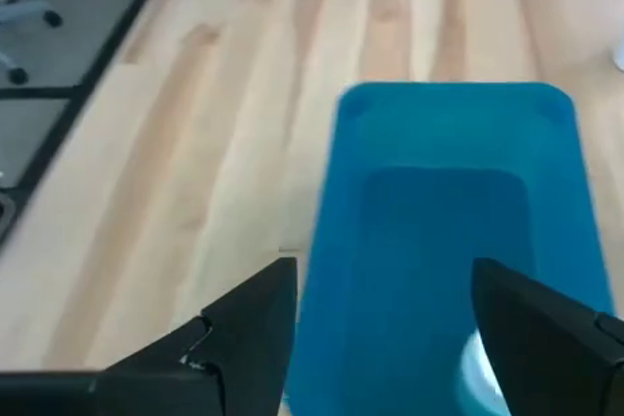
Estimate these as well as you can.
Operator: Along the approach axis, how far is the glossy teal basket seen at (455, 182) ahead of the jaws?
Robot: 18.0 cm along the approach axis.
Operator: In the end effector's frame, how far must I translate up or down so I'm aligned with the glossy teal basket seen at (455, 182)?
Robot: Move the gripper 3.1 cm down.
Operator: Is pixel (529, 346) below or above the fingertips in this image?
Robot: Pixel (529, 346) appears below the fingertips in the image.
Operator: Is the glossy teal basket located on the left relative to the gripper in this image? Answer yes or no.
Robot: No
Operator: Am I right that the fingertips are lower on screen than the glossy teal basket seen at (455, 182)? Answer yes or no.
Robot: Yes.
